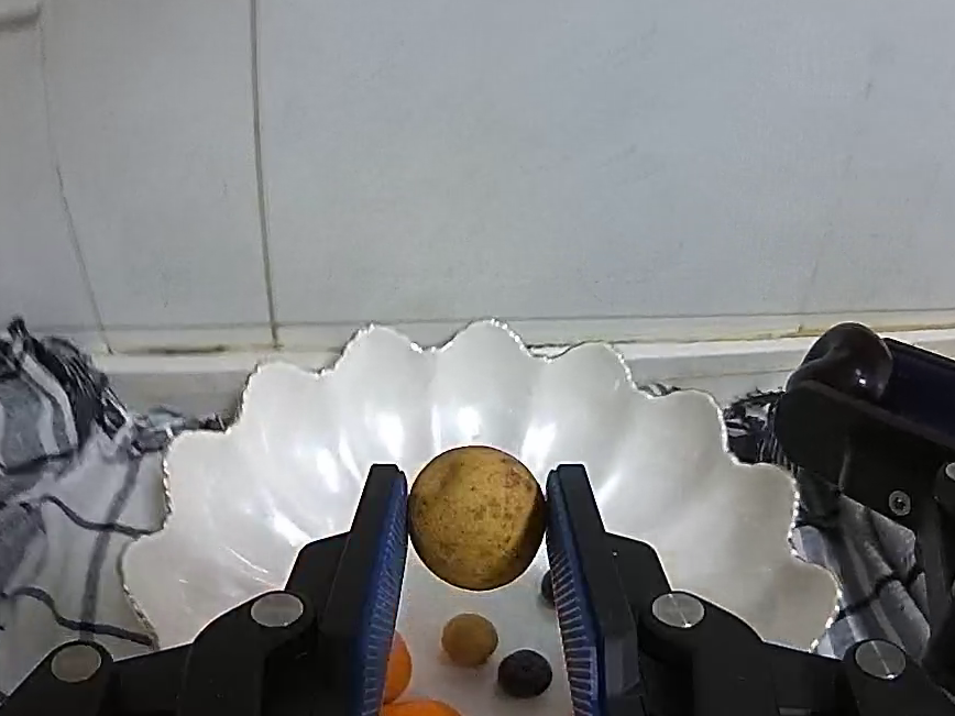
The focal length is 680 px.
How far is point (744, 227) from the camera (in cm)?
37.4
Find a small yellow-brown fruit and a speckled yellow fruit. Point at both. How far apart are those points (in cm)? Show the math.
Small yellow-brown fruit: at (468, 638), depth ~ 25.3 cm
Speckled yellow fruit: at (473, 498), depth ~ 11.1 cm
Difference across the image ~ 10.2 cm
Depth difference = 25.3 - 11.1 = 14.2 cm
Total distance = sqrt(difference across the image**2 + depth difference**2) = sqrt(10.2**2 + 14.2**2) = 17.5 cm
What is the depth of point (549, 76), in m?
0.308
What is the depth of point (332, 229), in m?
0.338
